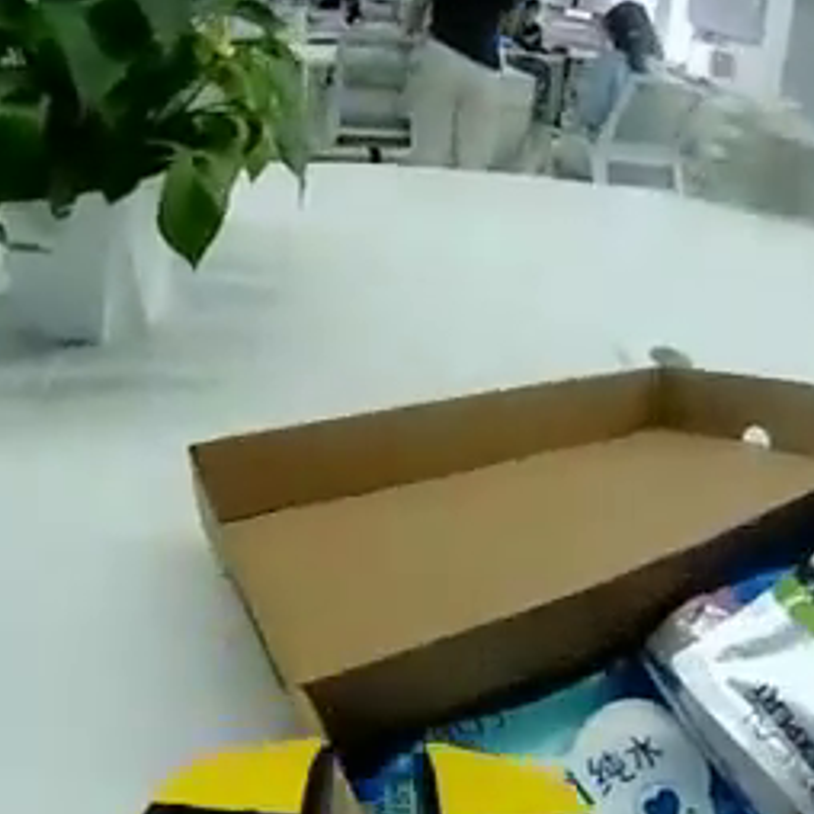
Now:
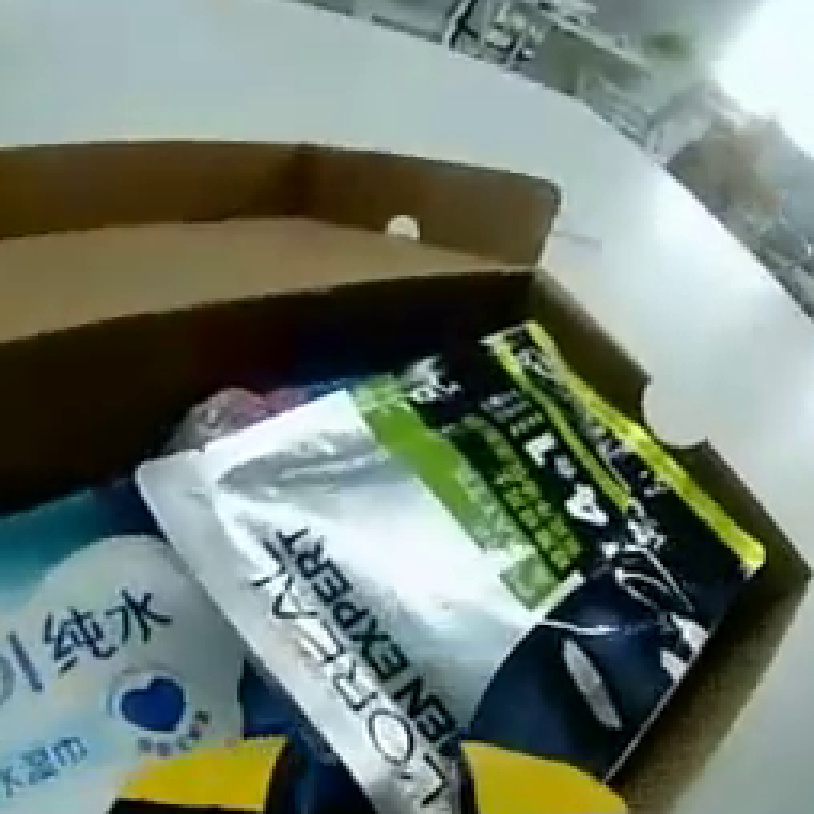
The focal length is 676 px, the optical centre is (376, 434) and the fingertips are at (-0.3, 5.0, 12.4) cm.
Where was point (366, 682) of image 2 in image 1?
[806, 771]
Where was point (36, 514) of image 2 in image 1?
[570, 691]
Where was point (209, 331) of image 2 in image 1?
[684, 559]
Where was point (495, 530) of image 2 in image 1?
out of view
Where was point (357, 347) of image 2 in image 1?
[759, 547]
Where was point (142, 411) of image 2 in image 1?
[642, 615]
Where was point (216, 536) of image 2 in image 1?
[717, 694]
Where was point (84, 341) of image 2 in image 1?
[629, 577]
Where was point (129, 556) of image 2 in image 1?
[632, 713]
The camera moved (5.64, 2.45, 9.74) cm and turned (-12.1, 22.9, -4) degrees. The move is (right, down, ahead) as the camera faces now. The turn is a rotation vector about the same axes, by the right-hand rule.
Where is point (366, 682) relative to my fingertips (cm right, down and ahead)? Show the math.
Match in image 1: (806, 771)
Lens distortion: too large to triangulate
Depth by eye: about 13.0 cm
Right of the camera: about -0.2 cm
Down from the camera: about 5.0 cm
Offset = (right, down, depth) - fingertips = (-0.2, 5.0, 13.0) - (-0.3, 5.0, 12.4) = (0.1, 0.0, 0.6) cm
Between the fingers? maybe
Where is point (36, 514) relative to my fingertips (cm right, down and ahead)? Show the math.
Match in image 1: (570, 691)
Lens distortion: too large to triangulate
Depth by eye: about 16.0 cm
Right of the camera: about -8.9 cm
Down from the camera: about 2.1 cm
Offset = (right, down, depth) - fingertips = (-8.9, 2.1, 16.0) - (-0.3, 5.0, 12.4) = (-8.6, -2.9, 3.6) cm
Between the fingers? no
